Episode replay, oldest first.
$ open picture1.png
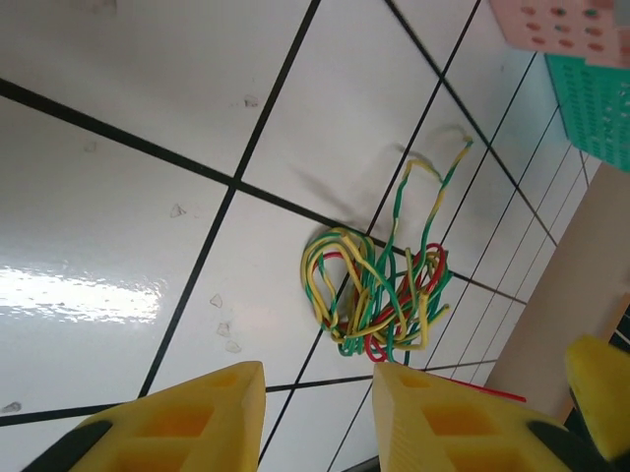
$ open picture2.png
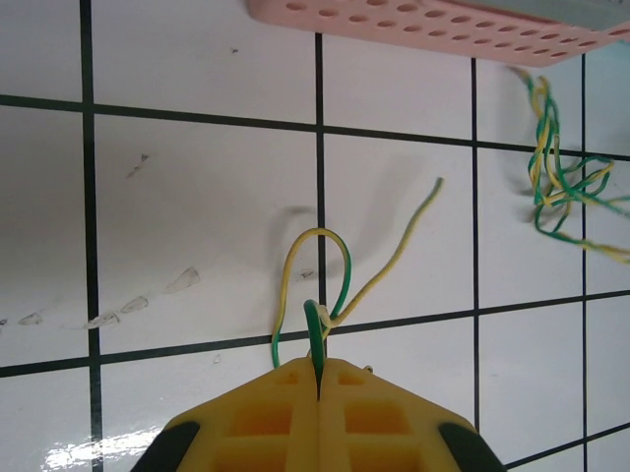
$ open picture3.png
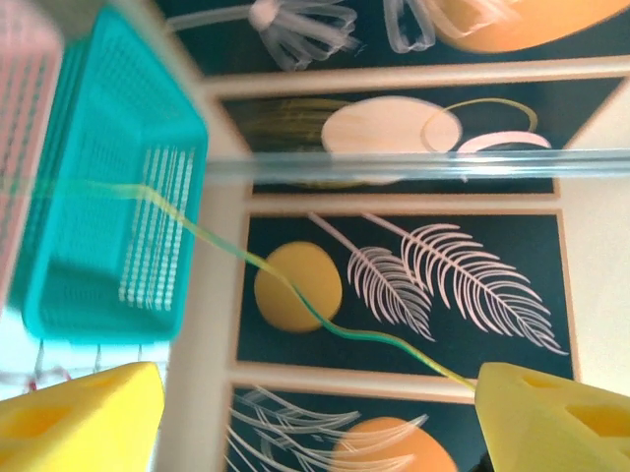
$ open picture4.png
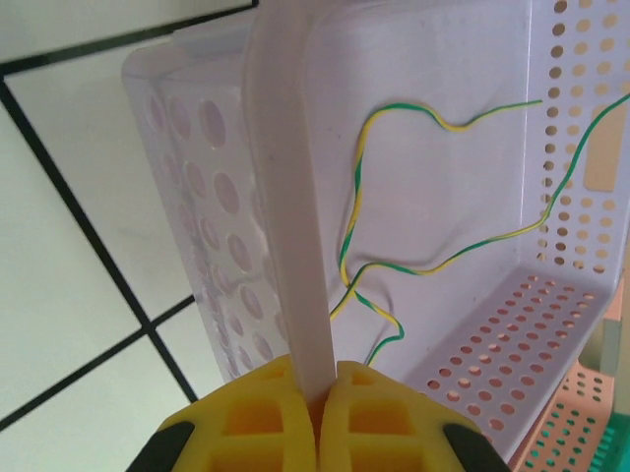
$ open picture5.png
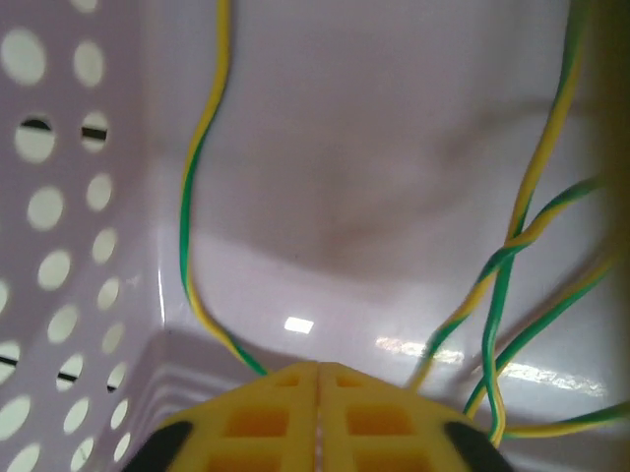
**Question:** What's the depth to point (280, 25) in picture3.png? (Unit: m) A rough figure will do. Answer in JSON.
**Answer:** {"estimate_m": 0.48}

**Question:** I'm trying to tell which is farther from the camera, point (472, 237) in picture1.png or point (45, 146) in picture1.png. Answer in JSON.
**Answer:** {"estimate": "point (472, 237) in picture1.png"}

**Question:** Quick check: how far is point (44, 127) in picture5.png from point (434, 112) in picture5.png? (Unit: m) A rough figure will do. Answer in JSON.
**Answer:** {"estimate_m": 0.09}

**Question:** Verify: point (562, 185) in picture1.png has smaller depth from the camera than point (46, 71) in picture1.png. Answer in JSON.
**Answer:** {"estimate": false}

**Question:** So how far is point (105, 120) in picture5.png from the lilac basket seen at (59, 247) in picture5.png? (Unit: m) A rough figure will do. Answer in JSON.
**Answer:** {"estimate_m": 0.03}

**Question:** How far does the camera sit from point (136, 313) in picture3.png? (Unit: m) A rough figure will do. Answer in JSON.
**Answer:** {"estimate_m": 0.55}

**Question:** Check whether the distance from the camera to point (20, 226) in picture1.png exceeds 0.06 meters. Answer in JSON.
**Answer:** {"estimate": true}

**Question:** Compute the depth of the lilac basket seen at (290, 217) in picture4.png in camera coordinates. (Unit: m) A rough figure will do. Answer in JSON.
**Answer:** {"estimate_m": 0.06}

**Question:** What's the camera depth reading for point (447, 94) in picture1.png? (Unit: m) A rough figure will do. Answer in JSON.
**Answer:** {"estimate_m": 0.23}

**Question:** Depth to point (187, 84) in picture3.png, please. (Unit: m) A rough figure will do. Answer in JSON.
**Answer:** {"estimate_m": 0.61}

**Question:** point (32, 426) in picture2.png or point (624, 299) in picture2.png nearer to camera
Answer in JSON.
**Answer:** {"estimate": "point (32, 426) in picture2.png"}

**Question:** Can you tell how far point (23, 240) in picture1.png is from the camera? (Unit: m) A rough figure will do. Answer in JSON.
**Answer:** {"estimate_m": 0.11}

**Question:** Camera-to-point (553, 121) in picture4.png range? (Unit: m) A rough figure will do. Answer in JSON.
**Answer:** {"estimate_m": 0.30}

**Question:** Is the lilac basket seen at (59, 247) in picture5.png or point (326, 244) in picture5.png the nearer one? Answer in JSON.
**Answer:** {"estimate": "lilac basket seen at (59, 247) in picture5.png"}

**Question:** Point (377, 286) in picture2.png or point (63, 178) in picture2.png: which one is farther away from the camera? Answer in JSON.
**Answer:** {"estimate": "point (377, 286) in picture2.png"}

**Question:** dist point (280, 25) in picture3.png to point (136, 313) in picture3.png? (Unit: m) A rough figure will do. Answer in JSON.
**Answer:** {"estimate_m": 0.43}

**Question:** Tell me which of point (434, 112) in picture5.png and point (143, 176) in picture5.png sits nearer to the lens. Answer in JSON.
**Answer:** {"estimate": "point (434, 112) in picture5.png"}

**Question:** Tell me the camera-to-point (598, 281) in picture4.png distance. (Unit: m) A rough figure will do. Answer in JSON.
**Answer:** {"estimate_m": 0.32}

